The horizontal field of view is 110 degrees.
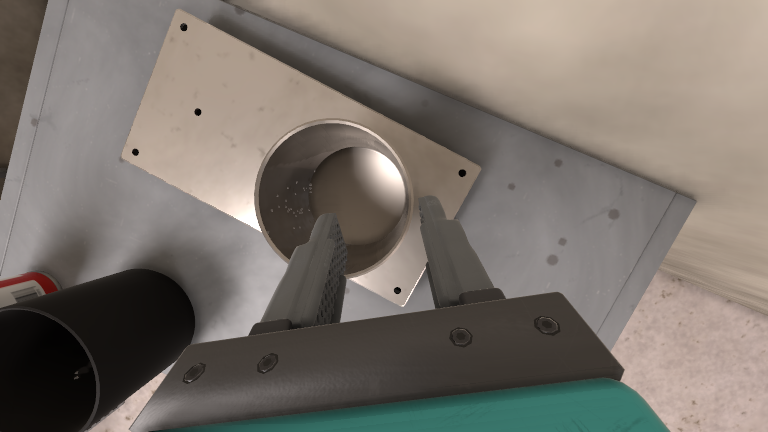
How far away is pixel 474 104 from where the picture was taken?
29.0 cm

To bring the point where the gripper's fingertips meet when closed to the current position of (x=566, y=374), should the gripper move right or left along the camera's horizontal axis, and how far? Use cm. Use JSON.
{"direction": "right", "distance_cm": 3.4}

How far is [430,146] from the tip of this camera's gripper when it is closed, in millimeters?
140

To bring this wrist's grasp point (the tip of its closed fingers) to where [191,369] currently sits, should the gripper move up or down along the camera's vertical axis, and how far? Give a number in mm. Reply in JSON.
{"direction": "down", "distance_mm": 30}

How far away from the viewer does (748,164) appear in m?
0.193

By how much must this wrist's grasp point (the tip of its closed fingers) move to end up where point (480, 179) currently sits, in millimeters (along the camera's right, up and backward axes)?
(108, 46, -144)

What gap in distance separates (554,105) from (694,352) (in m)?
1.715

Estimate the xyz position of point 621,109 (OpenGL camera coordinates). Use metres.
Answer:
(0.170, 0.076, -0.193)

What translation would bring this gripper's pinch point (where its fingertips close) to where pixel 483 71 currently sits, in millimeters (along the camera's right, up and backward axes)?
(83, 124, -66)

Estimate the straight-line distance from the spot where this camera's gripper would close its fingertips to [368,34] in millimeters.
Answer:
188

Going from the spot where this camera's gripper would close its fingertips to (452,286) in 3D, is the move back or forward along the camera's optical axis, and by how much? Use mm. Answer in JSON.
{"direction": "back", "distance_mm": 69}

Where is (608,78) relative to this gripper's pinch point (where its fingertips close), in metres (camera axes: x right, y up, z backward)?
(0.142, 0.092, -0.015)

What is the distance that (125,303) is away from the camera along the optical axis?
26.8 cm

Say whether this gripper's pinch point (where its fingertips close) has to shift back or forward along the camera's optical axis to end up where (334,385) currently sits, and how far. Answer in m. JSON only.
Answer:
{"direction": "back", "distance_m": 0.100}

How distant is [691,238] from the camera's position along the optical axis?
1.478 feet

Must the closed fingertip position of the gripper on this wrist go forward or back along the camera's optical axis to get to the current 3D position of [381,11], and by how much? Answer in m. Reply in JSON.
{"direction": "forward", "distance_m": 0.045}

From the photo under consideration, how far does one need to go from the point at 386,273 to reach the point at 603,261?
0.242m

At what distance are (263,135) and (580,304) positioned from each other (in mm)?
390

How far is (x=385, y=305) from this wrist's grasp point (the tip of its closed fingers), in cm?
19.3

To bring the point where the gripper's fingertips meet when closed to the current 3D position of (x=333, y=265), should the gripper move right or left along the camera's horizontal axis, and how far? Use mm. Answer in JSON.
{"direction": "left", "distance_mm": 22}
